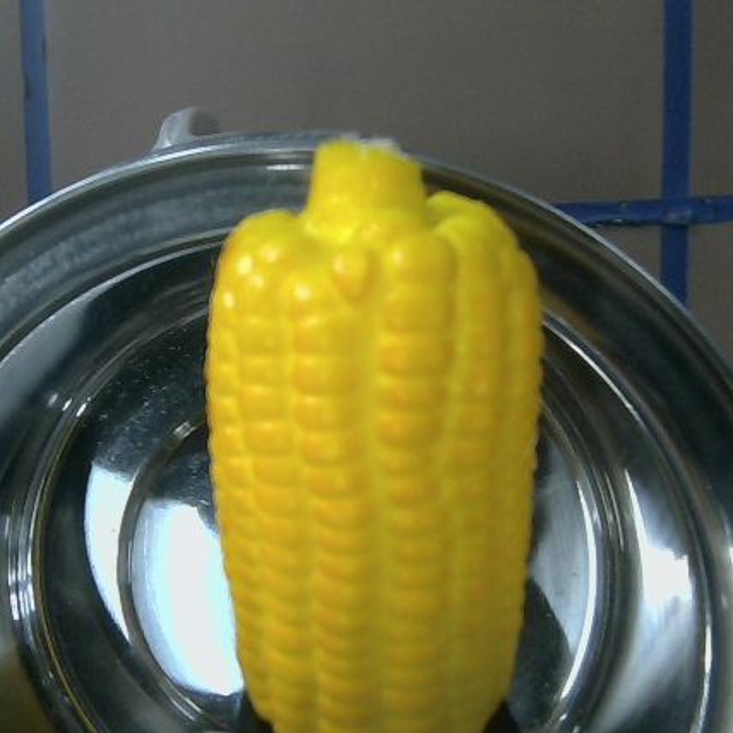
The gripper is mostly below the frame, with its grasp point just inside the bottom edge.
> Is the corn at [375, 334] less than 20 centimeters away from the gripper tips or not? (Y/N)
Y
